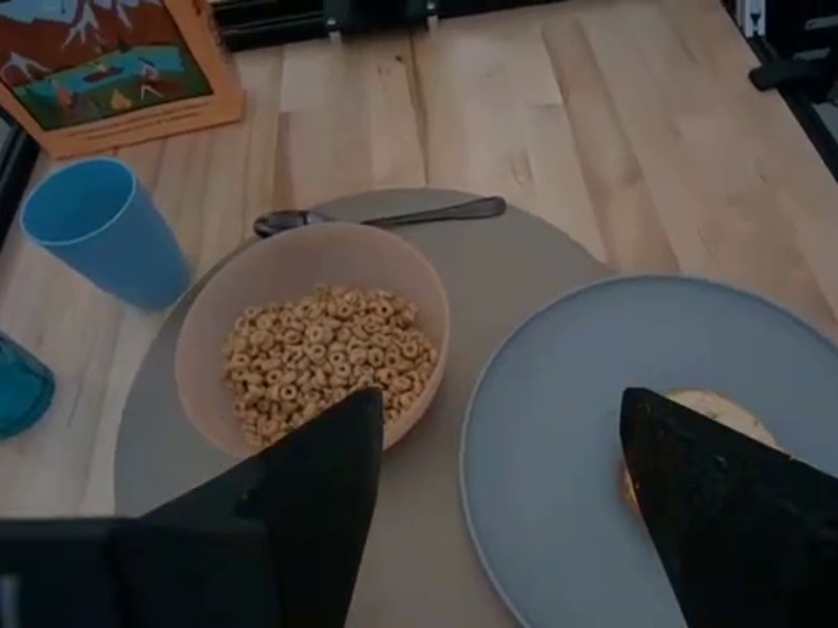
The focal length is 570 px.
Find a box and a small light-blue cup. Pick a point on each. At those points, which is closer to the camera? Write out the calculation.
Box: at (105, 70), depth ≈ 51.3 cm
Small light-blue cup: at (82, 206), depth ≈ 41.6 cm
Comparison: 41.6 < 51.3
Closer: small light-blue cup
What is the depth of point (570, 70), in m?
0.57
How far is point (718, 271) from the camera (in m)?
0.43
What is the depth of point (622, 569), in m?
0.33
